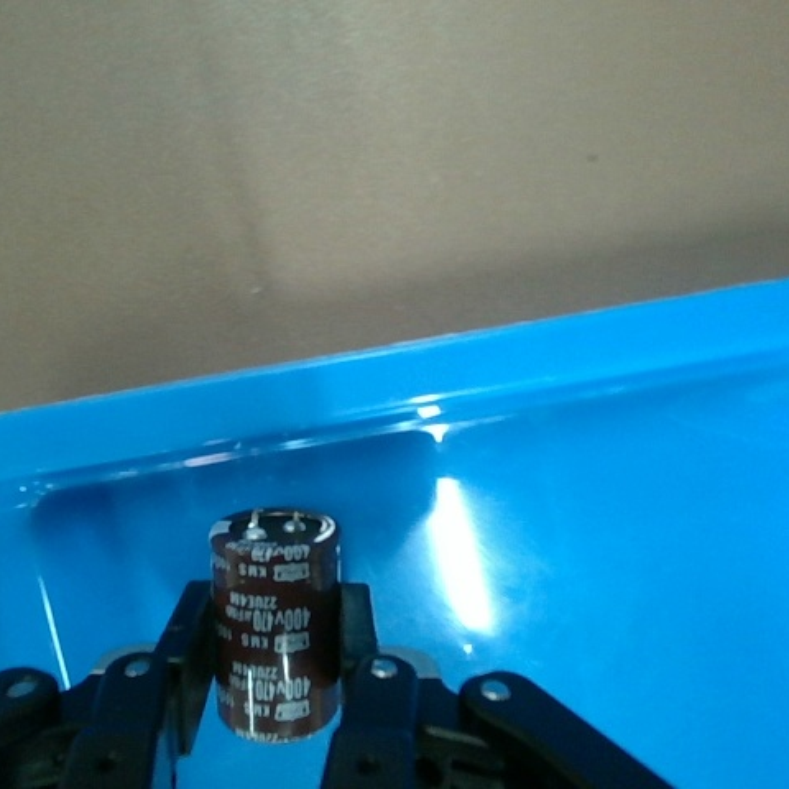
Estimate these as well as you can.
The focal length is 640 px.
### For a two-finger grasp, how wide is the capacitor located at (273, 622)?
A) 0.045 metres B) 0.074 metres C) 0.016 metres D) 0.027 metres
D

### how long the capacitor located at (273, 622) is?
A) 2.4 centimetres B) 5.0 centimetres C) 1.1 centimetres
B

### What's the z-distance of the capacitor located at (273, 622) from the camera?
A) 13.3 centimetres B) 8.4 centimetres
A

